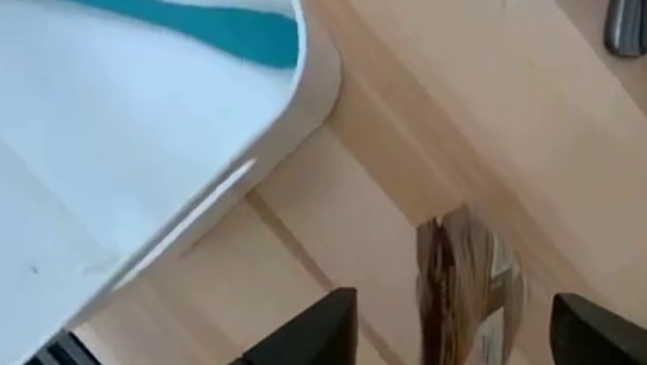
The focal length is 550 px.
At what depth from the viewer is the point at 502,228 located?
197 millimetres

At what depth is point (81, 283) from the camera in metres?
0.206

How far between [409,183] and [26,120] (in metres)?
0.151

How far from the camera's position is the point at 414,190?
0.204 m

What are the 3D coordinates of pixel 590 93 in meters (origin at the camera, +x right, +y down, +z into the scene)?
(0.094, -0.032, 0.185)

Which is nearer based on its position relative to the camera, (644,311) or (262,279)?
(644,311)

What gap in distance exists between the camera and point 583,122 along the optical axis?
187mm

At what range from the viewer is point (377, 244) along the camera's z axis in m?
0.209

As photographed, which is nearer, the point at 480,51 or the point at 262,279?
the point at 480,51

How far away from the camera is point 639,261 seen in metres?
0.186

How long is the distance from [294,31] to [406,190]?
0.069 meters

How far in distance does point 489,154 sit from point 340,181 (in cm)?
5.6

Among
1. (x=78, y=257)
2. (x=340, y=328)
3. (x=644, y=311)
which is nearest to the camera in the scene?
(x=340, y=328)

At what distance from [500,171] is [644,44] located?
6.5cm

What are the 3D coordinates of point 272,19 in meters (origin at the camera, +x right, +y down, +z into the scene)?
(-0.017, -0.058, 0.204)

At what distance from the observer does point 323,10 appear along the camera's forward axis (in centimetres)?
20.6

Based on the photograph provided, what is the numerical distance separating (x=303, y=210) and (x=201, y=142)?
0.046 metres

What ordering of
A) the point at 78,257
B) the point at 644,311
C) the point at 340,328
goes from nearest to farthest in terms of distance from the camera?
the point at 340,328, the point at 644,311, the point at 78,257

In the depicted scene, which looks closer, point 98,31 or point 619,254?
point 619,254

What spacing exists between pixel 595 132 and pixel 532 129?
0.022 meters

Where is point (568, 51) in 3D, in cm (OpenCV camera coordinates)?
(8.6, -4.6, 18.6)

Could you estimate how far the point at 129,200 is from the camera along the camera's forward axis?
227 mm

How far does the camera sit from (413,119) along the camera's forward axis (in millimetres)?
202
